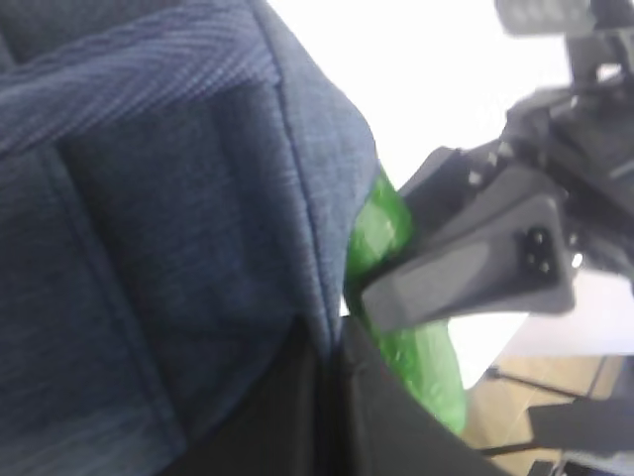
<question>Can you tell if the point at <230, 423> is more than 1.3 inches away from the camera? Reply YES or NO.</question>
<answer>YES</answer>
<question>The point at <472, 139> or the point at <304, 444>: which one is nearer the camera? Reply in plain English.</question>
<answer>Pretty sure it's the point at <304, 444>.</answer>
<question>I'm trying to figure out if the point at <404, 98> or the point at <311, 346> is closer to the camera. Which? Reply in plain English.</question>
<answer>The point at <311, 346> is closer.</answer>
